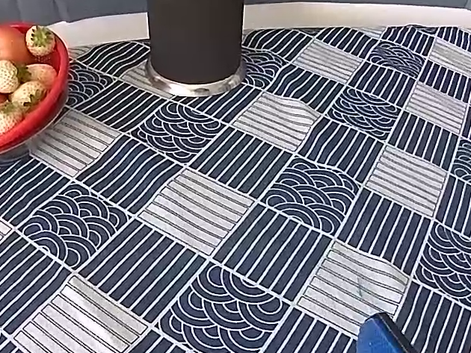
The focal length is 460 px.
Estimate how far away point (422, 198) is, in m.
0.394
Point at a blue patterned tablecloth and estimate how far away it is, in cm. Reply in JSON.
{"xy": [246, 269], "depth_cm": 35.4}
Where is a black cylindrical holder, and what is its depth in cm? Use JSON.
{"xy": [195, 13], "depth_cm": 43.8}
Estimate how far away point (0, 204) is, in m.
0.410
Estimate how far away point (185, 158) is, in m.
0.441
